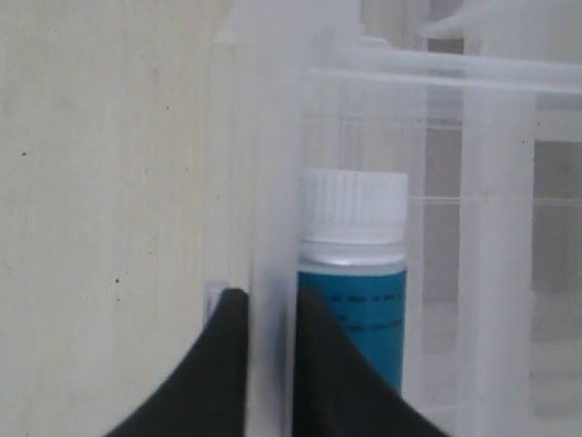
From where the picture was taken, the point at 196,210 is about 31.6 cm away.
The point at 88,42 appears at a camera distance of 29.0 cm.
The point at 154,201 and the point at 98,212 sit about 3.1 cm from each other.
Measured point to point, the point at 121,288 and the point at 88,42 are 13.8 cm apart.
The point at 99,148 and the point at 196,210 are 6.4 cm apart.
